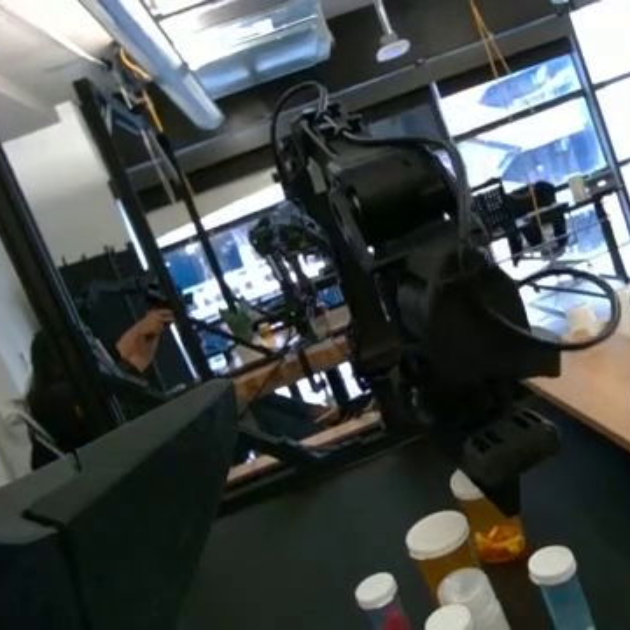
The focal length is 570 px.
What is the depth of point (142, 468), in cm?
7.4
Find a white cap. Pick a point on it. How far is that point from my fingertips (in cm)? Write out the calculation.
Where the fingertips would meet: at (455, 413), depth ≈ 10.9 cm
White cap: at (438, 536), depth ≈ 38.3 cm
Ahead = object depth - fingertip depth = 38.3 - 10.9 = 27.4 cm
Right of the fingertips ≈ 1.5 cm
Down from the fingertips ≈ 13.0 cm
Distance = √(ahead² + right² + down²) = √(27.4² + 1.5² + 13.0²) = 30.4 cm
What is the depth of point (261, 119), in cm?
386.0
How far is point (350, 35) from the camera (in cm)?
384.1
